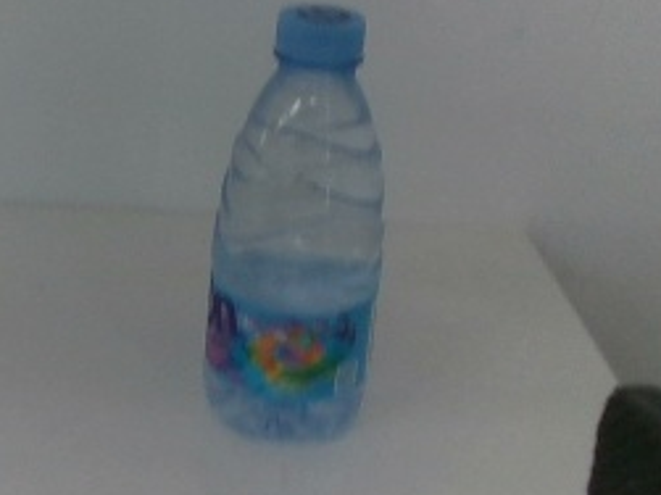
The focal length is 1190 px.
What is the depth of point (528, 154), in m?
0.656
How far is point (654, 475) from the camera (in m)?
0.103
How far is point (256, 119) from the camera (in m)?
0.437
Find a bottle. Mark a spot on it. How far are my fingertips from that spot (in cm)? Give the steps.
Where the fingertips would meet: pixel (229, 477), depth ≈ 11.9 cm
Bottle: pixel (301, 227), depth ≈ 43.6 cm
Ahead = object depth - fingertip depth = 43.6 - 11.9 = 31.7 cm
Right of the fingertips ≈ 4.4 cm
Down from the fingertips ≈ -0.7 cm
Total distance = √(ahead² + right² + down²) = √(31.7² + 4.4² + (-0.7)²) = 32.0 cm
